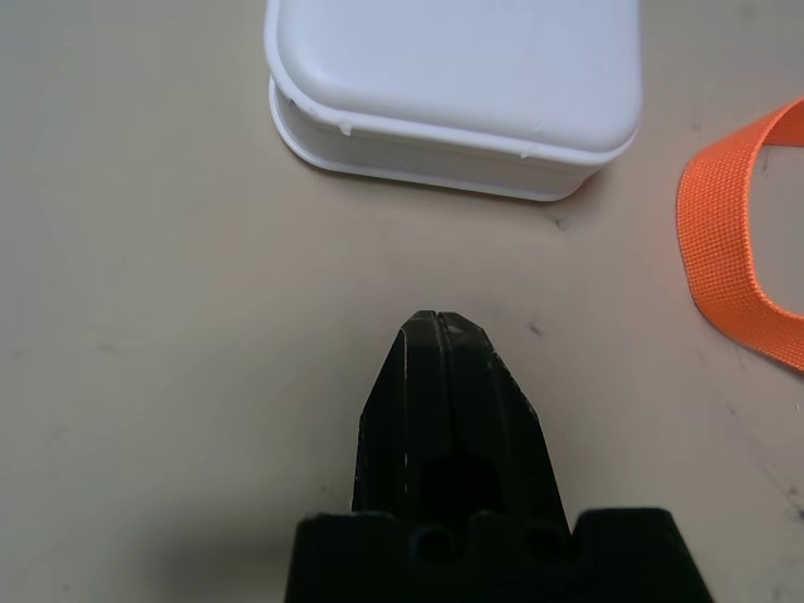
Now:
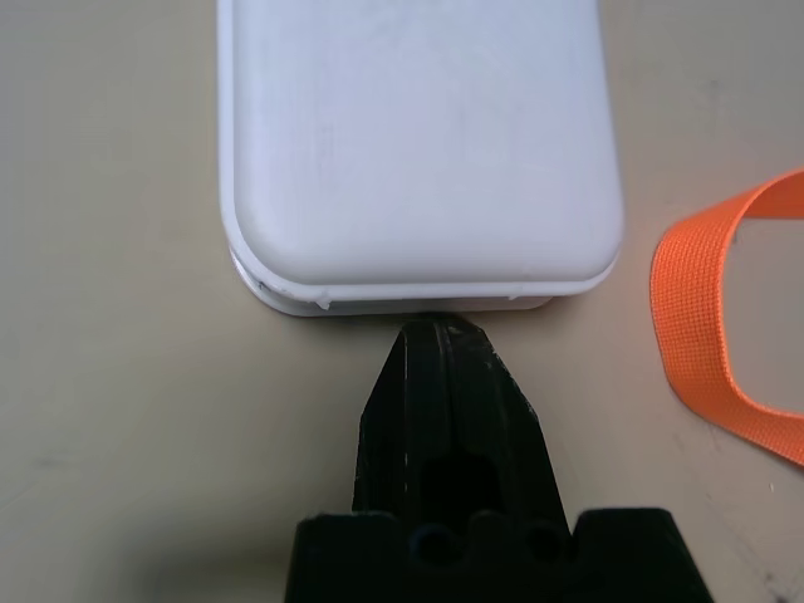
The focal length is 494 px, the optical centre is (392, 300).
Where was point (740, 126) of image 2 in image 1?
[776, 45]
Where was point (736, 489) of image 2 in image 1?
[760, 406]
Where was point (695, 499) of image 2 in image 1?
[717, 414]
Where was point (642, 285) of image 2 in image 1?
[666, 205]
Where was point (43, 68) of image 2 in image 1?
out of view
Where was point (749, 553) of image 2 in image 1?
[771, 467]
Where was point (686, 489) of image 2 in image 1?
[708, 404]
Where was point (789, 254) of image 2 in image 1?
out of view
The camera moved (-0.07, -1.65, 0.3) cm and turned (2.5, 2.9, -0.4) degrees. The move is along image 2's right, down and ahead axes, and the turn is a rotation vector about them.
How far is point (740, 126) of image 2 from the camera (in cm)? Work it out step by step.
Same point in image 1: (776, 45)
Lens distortion: small
Corrected for the turn = (776, 45) rotated by (-2.5, -2.9, 0.4) degrees = (732, 83)
Parallax in y = 83 - 126 = -43 px
Pixels from centre = 83 - 300 = -217 px
Depth = (focal length × move down - pixels from centre × move ahead) / parallax = (494 × (-1.65) - (-217) × 0.3) / (-43) = (-815.1 - (-65.1)) / (-43) = -750 / (-43) = 17.4 cm
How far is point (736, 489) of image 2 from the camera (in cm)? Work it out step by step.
Same point in image 1: (760, 406)
Lens distortion: small
Corrected for the turn = (760, 406) rotated by (-2.5, -2.9, 0.4) degrees = (725, 427)
Parallax in y = 427 - 489 = -62 px
Pixels from centre = 427 - 300 = 127 px
Depth = (focal length × move down - pixels from centre × move ahead) / parallax = (494 × (-1.65) - 127 × 0.3) / (-62) = (-815.1 - 38.1) / (-62) = -853.2 / (-62) = 13.8 cm
